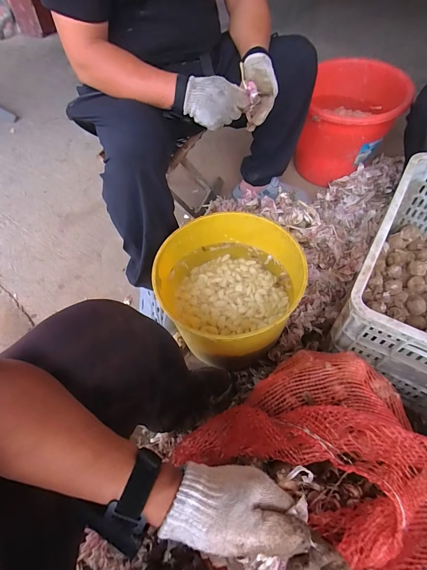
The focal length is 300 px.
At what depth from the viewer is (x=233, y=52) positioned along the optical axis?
77.7cm

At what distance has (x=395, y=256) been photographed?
87.2 centimetres

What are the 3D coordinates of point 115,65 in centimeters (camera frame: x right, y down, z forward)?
(-19.6, -43.7, 59.9)

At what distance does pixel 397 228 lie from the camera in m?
0.942

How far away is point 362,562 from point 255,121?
787mm

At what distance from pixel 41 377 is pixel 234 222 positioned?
0.555m

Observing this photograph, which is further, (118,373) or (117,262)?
(117,262)

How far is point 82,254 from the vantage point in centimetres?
106.2

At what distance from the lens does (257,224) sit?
0.720 meters

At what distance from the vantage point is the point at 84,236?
1107mm

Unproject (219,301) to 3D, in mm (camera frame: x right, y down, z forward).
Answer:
(14, 40, 723)

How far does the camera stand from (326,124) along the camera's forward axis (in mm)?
944

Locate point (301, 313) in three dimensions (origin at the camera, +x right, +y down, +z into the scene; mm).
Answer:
(234, 75, 796)

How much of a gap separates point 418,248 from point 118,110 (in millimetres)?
901

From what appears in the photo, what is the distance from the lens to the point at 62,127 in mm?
1490

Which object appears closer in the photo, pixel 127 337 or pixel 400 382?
pixel 127 337

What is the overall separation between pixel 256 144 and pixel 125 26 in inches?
18.80

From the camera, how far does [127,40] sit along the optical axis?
653 mm

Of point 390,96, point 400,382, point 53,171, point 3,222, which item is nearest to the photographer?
point 400,382

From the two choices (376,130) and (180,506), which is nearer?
(180,506)

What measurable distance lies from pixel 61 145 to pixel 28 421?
1475 millimetres

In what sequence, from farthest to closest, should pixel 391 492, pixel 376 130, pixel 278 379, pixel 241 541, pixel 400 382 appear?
pixel 376 130, pixel 400 382, pixel 278 379, pixel 391 492, pixel 241 541

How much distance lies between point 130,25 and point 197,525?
2.798ft
